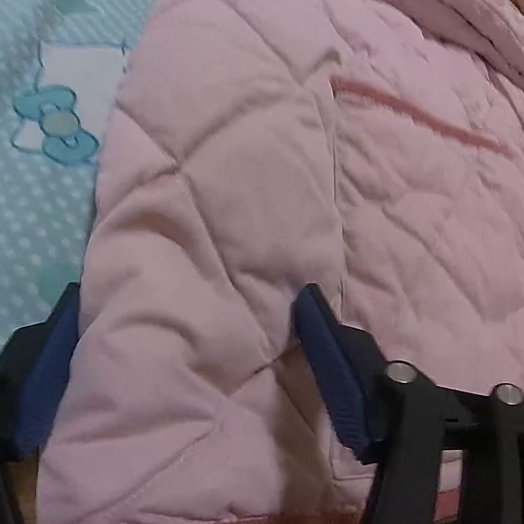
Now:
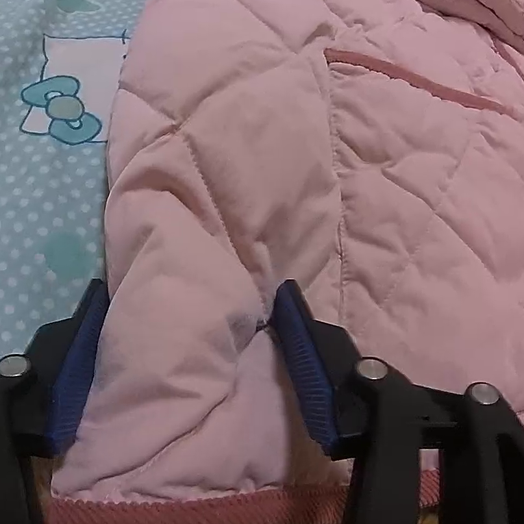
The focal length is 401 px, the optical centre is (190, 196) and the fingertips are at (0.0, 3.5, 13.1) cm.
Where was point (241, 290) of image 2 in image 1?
[240, 330]
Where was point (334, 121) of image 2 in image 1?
[337, 154]
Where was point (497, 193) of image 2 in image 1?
[489, 235]
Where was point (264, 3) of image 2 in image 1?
[272, 25]
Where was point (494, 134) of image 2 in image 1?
[489, 174]
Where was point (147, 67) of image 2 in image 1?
[148, 90]
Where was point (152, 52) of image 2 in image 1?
[154, 73]
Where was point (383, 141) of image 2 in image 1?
[384, 180]
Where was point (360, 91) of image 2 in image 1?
[364, 125]
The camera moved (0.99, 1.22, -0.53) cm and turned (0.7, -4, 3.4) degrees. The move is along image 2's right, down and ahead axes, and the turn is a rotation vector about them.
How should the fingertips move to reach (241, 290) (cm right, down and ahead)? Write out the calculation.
Same point in image 1: (240, 330)
Lens distortion: too large to triangulate
Depth ~ 10.4 cm
Right of the camera = (x - centre x) * depth / focal length = (241 - 190) * 10.4 / 401 = 1.3 cm
Down from the camera = (y - centre y) * depth / focal length = (290 - 196) * 10.4 / 401 = 2.4 cm
From the fingertips = (right, down, depth) - fingertips = (1.3, 2.4, 10.4) - (0.0, 3.5, 13.1) = (1.3, -1.1, -2.7) cm
Is that point where the fingertips would close? maybe
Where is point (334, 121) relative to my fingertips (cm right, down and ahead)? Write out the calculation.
Same point in image 1: (337, 154)
Lens distortion: small
Corrected for the turn = (337, 154) rotated by (-0.7, 4, -3.4) degrees = (367, 148)
Disparity in x = 367 - 334 = 33 px
Pixels from centre = 367 - 190 = 177 px
Depth = (focal length * move right - pixels from centre * move ahead) / disparity = (401 * 0.99 - 177 * (-0.53)) / 33 = (396.99 - (-93.81)) / 33 = 490.8 / 33 = 14.9 cm
Right of the camera ~ 5.6 cm
Down from the camera ~ -3.0 cm
From the fingertips = (right, down, depth) - fingertips = (5.6, -3.0, 14.9) - (0.0, 3.5, 13.1) = (5.6, -6.5, 1.8) cm
Is that point where the fingertips would close? no
